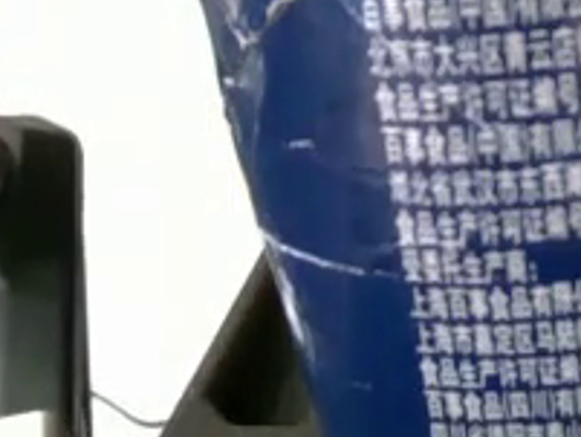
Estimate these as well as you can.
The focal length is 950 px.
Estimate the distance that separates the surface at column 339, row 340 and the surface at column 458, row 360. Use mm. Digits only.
9

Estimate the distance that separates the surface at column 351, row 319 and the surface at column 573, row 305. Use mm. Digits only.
16

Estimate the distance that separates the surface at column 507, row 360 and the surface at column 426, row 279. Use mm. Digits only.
8

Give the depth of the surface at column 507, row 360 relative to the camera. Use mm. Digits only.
66

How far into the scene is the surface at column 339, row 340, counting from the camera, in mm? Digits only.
72

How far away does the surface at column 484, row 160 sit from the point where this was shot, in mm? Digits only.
60

